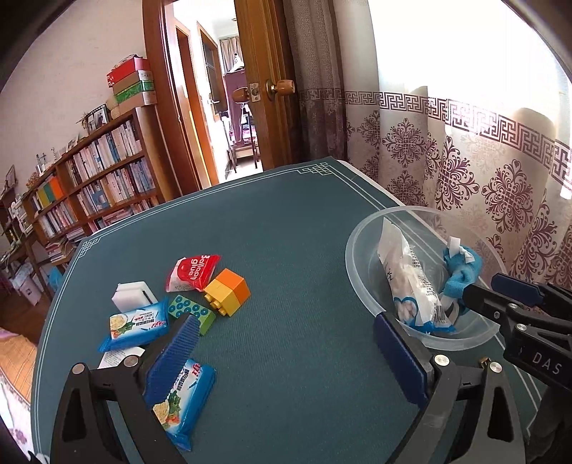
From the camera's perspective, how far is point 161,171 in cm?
107.2

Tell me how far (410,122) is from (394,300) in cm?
52.1

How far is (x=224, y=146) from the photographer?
9.184ft

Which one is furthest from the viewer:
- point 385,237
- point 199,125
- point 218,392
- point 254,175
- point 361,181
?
point 199,125

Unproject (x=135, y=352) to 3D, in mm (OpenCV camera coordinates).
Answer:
(-171, 115, 185)

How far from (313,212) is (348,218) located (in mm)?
62

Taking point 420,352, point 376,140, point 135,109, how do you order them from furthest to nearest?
1. point 135,109
2. point 376,140
3. point 420,352

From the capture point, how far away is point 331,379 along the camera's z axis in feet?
0.566

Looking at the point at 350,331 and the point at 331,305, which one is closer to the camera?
the point at 350,331

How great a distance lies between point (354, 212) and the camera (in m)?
0.359

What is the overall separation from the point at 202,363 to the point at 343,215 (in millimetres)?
299

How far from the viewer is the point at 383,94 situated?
0.424m

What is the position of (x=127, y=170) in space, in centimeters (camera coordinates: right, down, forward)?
(-97.3, -48.9, 101.6)

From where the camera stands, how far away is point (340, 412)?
5.79 inches

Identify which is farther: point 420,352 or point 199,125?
point 199,125

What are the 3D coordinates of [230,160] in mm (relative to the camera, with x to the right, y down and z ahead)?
(-878, -1400, 3126)

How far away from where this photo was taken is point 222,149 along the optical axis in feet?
8.968

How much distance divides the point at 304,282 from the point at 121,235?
449mm

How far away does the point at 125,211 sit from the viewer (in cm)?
115.5

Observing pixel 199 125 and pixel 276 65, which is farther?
pixel 199 125

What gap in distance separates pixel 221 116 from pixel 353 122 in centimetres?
246.6

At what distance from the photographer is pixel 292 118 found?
2.606 ft

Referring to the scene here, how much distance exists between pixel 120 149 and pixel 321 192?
1.272 metres
